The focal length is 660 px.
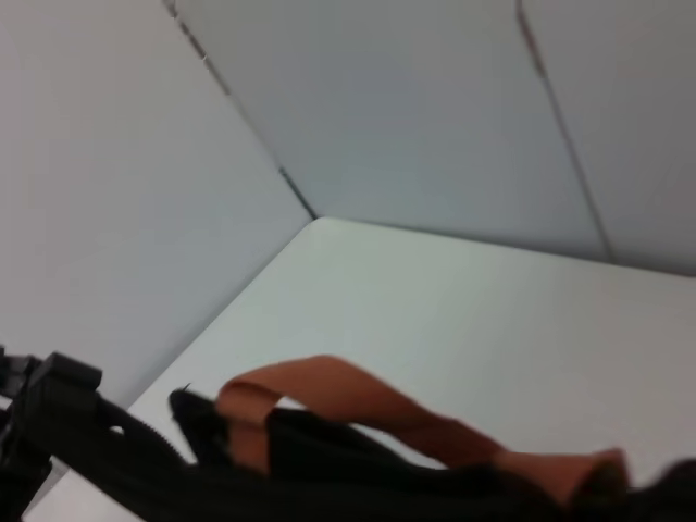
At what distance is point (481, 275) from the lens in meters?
0.57

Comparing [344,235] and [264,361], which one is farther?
[344,235]

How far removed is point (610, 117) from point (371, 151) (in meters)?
0.26

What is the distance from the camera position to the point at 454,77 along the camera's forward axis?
0.48 metres

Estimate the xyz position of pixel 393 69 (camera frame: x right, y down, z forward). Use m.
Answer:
(0.029, -0.151, 0.515)

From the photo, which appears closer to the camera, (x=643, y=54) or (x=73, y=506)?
(x=643, y=54)

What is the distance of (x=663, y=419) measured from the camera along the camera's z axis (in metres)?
0.39

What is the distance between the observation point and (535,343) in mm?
485

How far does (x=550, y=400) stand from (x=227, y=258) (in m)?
0.44

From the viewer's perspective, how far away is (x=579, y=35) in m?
0.38

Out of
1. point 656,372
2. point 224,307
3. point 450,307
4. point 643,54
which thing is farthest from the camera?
point 224,307

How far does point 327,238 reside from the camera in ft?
2.50

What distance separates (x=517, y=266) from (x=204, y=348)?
1.165 ft

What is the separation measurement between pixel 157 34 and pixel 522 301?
44.9cm

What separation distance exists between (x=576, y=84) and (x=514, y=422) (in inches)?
8.74

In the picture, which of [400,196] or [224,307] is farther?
[224,307]

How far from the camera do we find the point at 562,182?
48.4cm

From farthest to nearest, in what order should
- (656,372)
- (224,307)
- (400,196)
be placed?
(224,307) > (400,196) > (656,372)

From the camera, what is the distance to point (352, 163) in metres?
0.67

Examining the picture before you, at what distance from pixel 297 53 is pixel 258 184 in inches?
8.57

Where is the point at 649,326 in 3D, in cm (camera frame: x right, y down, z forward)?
(19.8, 4.3, 44.7)

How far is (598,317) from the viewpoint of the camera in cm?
47.4

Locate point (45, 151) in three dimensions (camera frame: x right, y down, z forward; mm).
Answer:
(-295, -105, 632)
